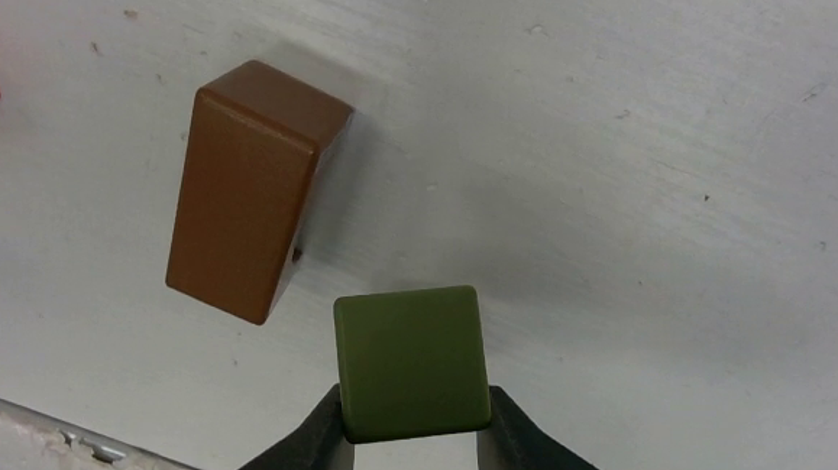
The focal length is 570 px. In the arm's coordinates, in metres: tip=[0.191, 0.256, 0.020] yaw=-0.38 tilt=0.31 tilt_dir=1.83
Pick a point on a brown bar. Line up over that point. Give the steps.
Brown bar: pixel (262, 126)
Going straight down, the gripper lands at: (446, 300)
Offset right in the picture ≈ -0.038 m
Offset up in the picture ≈ 0.062 m
Picture right, in the arm's axes = (cos(yaw), sin(yaw)) = (cos(-0.38), sin(-0.38)) = (0.929, -0.371)
Picture up, in the arm's axes = (-sin(yaw), cos(yaw)) = (0.371, 0.929)
Move = offset right × picture right + offset up × picture up = -0.038 × (0.929, -0.371) + 0.062 × (0.371, 0.929) = (-0.012, 0.072) m
Target = tip + move = (0.191, 0.256) + (-0.012, 0.072) = (0.179, 0.328) m
Distance to move = √((-0.012)² + 0.072²) = 0.073 m
Already lined up (within 0.02 m)? 0.073 ≥ 0.02, so no
